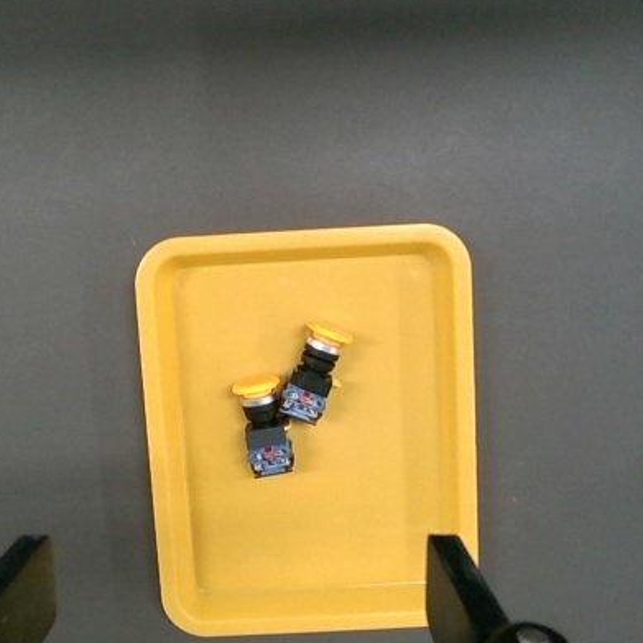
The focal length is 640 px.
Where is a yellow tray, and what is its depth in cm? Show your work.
Pixel: (314, 548)
Endpoints: (300, 230), (321, 629)
Size in the image = √((321 - 300)² + (629 - 230)²) = 400 px
Actual size ≈ 33.6 cm
Distance from the camera = focal length × actual size / size in the image = 640 × 33.6 / 400 = 53.8 cm
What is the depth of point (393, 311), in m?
0.534
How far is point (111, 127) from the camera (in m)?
0.525
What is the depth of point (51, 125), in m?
0.526
